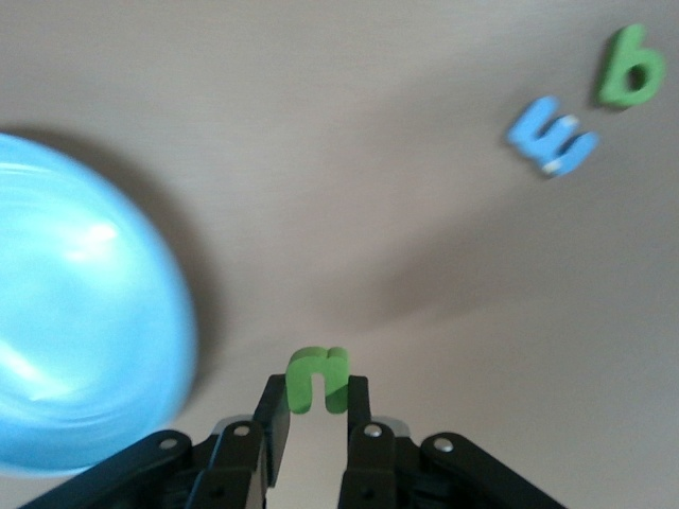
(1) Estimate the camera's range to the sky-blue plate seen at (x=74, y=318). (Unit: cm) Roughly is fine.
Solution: About 24 cm from the camera.
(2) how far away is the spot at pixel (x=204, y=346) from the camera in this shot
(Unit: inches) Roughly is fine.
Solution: It's about 10 in away.
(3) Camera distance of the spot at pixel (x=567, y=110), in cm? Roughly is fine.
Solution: 20 cm, roughly.
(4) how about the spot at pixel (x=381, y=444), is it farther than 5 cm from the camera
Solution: yes
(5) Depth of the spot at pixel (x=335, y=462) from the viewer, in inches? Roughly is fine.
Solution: 10 in.
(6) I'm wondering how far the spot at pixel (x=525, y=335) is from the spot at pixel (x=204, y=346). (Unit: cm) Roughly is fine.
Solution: Around 19 cm.
